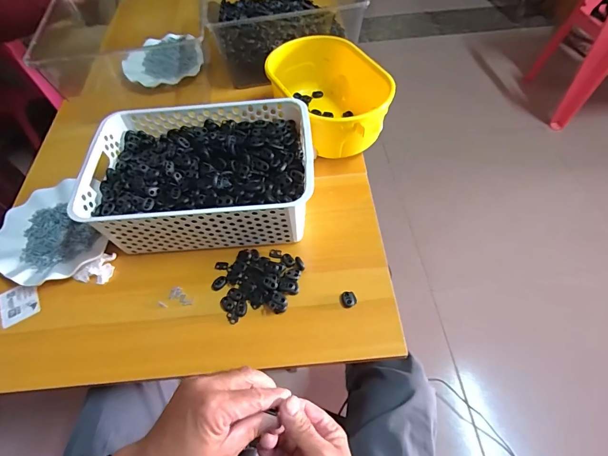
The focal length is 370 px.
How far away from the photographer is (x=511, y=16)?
1.908 m

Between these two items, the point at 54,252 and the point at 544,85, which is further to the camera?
the point at 544,85

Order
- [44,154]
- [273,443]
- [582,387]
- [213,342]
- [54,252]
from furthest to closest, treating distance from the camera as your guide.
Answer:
[582,387] > [44,154] > [54,252] > [213,342] > [273,443]

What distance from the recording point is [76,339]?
470mm

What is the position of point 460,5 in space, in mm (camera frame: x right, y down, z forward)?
(827, -1174, 1928)

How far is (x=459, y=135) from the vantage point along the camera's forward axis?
4.673 feet

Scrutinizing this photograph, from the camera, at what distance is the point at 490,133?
1.409m

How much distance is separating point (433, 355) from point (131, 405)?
0.739 metres

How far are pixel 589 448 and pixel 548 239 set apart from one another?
53.8 cm

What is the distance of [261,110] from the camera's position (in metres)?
0.566

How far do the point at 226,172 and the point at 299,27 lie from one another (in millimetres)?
420

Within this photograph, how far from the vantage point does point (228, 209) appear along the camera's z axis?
0.449m

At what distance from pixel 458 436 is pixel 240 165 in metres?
0.762

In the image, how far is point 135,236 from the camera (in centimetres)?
49.4

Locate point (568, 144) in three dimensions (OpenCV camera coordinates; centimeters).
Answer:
(96.7, -30.4, 133.6)

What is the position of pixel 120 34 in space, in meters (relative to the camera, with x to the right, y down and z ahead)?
(-0.470, -0.494, 0.936)

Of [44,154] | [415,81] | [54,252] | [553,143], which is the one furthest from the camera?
[415,81]

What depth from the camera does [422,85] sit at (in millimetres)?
1507

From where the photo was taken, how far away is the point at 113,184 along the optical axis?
523 millimetres

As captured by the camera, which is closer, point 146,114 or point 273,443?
point 273,443

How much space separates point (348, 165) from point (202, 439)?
1.479 feet

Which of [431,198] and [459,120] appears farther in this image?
[459,120]

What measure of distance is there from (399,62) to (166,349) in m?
1.490
